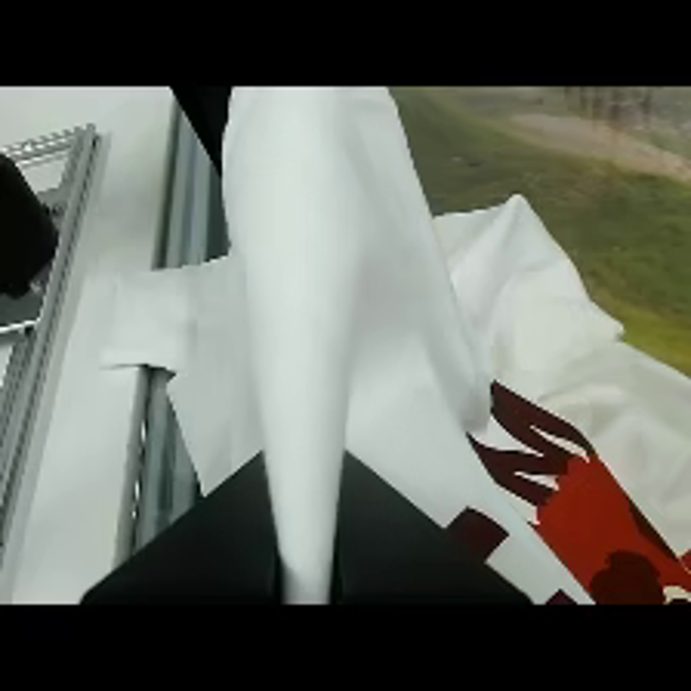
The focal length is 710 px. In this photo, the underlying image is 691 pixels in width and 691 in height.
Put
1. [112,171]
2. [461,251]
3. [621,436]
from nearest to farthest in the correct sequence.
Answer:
[621,436] < [461,251] < [112,171]

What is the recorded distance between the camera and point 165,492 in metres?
0.455

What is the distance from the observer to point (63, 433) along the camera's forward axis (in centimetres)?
50.7

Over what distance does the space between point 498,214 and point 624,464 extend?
0.243 metres

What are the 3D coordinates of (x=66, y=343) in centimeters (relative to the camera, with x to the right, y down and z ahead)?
(-18.7, -3.0, 56.8)

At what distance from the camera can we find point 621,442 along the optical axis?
1.134ft

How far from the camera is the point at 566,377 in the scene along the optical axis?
40.4cm

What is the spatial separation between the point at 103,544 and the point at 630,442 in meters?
0.306

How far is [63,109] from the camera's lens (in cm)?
85.4

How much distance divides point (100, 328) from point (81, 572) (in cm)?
21.3

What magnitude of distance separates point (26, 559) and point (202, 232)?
314 mm

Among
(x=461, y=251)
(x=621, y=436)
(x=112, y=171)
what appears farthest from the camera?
(x=112, y=171)

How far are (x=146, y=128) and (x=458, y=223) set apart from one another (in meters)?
0.404

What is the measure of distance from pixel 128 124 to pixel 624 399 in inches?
24.52

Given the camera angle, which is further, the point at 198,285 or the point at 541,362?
the point at 198,285

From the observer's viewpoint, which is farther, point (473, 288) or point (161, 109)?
point (161, 109)

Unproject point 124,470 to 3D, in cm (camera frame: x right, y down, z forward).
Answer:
(-11.7, 6.0, 47.3)

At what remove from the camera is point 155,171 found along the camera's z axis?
70.6 cm

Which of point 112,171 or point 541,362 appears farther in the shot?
point 112,171

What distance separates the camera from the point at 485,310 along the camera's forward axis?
1.483 ft

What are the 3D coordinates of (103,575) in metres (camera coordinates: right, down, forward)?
(-0.117, 0.116, 0.423)

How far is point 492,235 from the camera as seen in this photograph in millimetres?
503

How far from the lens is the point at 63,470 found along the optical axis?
19.08 inches
